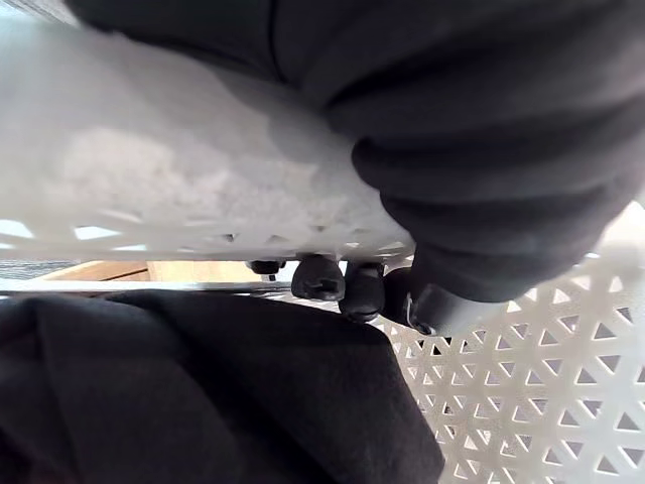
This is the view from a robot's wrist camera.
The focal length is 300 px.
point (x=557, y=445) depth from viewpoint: 11 cm.
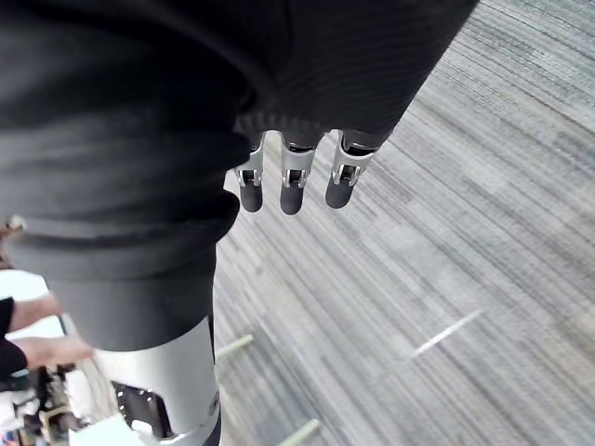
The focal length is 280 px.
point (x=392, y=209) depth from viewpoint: 69 cm.
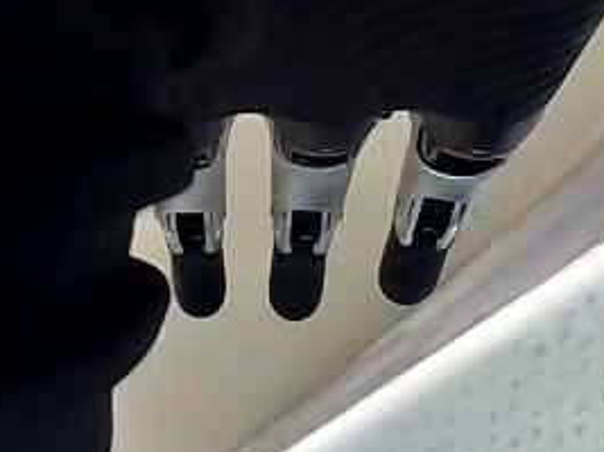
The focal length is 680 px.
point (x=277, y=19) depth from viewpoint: 6 cm.
